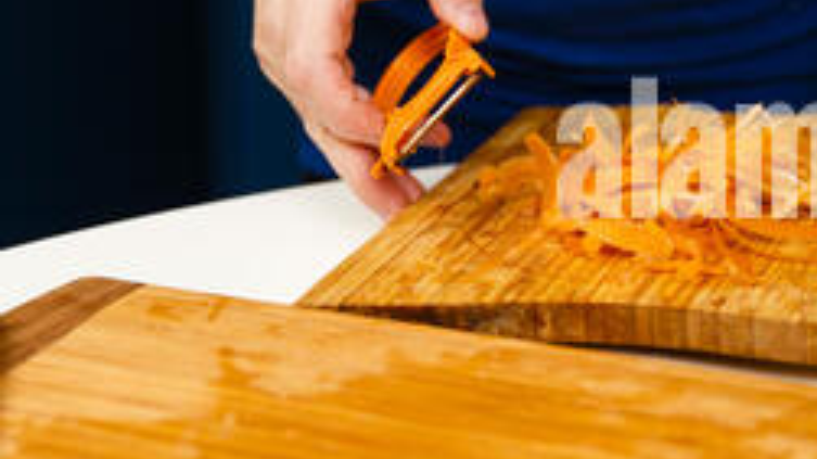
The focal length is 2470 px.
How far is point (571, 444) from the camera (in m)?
0.92
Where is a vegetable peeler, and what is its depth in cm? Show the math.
Pixel: (428, 96)
Opposite edges: (372, 174), (460, 34)
Size in pixels = √((460 − 372)² + (174 − 34)²) = 165 px
Physical size ≈ 7.5 cm
Depth = focal length × physical size ÷ size in pixels = 2470 × 7.5 ÷ 165 = 112.3 cm
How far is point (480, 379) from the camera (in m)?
0.96
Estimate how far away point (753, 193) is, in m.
1.08
